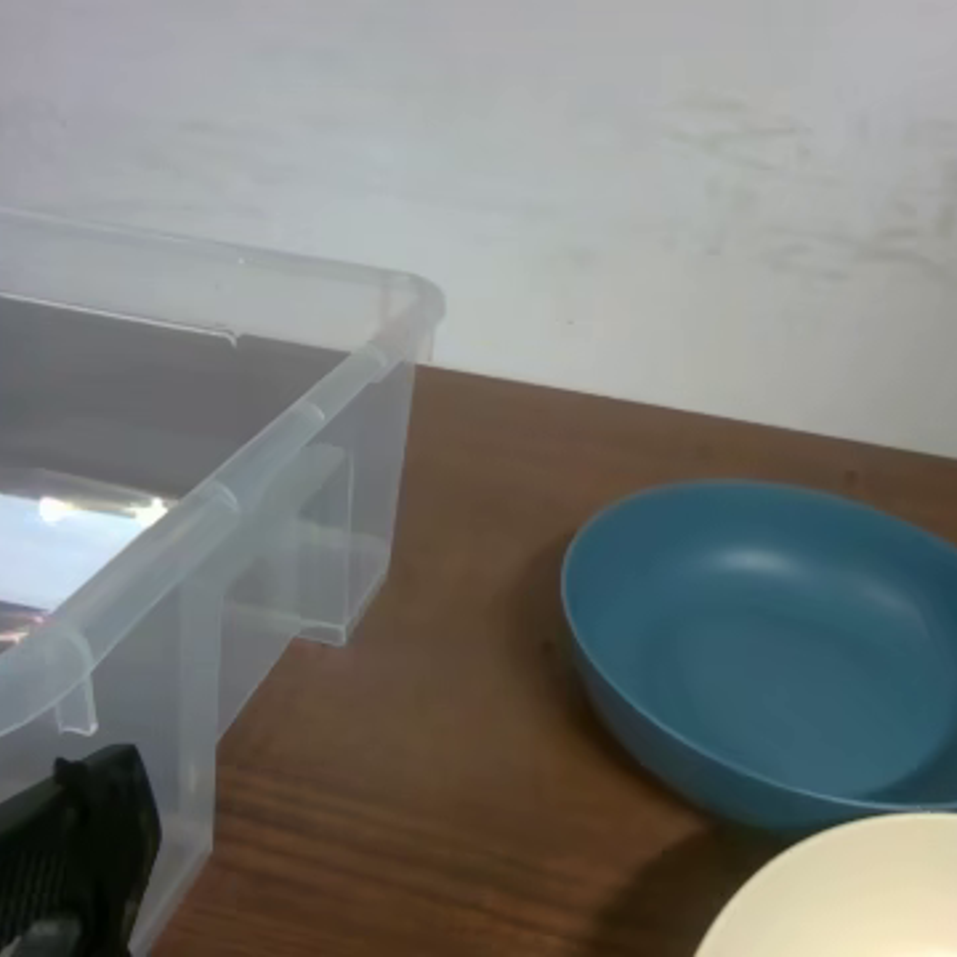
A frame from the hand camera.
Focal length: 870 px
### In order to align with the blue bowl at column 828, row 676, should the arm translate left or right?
right

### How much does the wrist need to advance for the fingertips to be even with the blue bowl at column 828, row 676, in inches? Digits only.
9.3

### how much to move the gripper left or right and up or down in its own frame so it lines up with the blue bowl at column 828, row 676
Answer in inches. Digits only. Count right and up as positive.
[4.4, -6.5]

